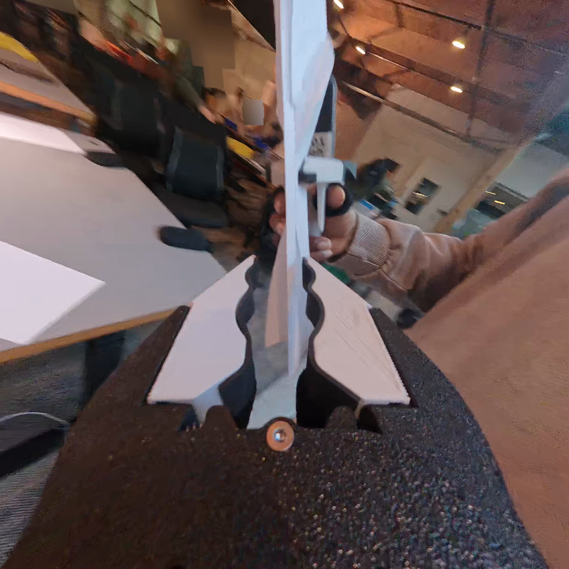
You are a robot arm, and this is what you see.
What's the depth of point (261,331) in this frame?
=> Approx. 1756 millimetres
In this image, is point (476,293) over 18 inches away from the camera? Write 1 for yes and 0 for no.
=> 0
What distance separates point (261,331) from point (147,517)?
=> Approx. 1748 millimetres
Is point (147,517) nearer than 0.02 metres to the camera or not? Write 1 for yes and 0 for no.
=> 0
